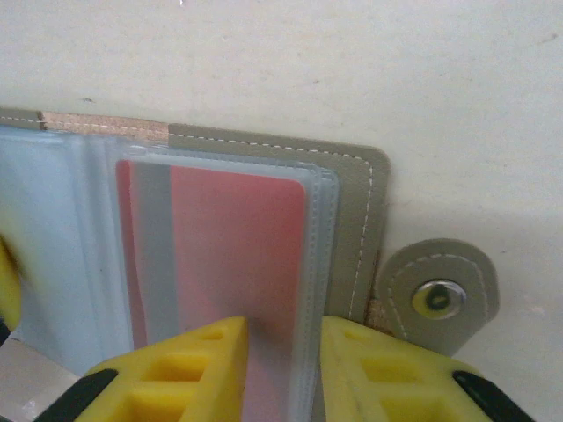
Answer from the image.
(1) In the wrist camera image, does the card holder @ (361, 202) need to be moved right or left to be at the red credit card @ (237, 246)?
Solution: Left
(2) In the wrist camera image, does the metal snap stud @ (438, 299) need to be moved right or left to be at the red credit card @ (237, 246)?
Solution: Left
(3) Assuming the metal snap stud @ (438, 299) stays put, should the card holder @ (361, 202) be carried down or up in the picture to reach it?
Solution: Down
